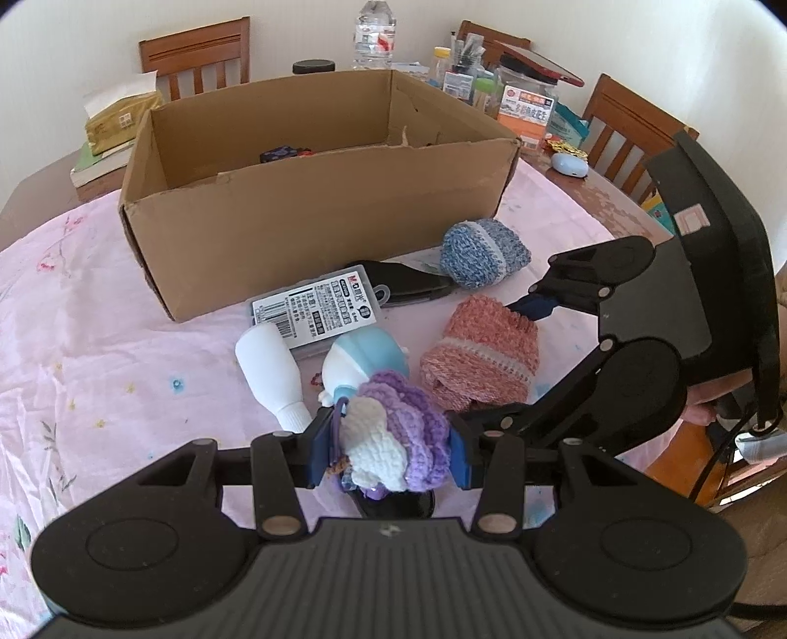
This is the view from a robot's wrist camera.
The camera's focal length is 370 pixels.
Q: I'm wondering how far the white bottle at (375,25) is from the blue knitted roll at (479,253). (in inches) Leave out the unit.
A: 17.8
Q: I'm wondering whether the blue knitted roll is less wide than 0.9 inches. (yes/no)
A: no
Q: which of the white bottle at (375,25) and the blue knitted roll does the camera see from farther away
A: white bottle
